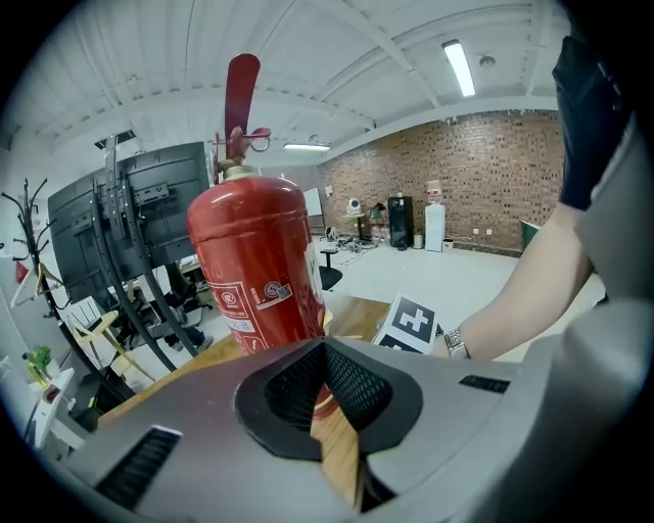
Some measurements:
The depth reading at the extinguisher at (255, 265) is 0.12 m.
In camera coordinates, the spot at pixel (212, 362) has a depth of 0.35 m.
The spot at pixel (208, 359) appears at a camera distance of 0.36 m.
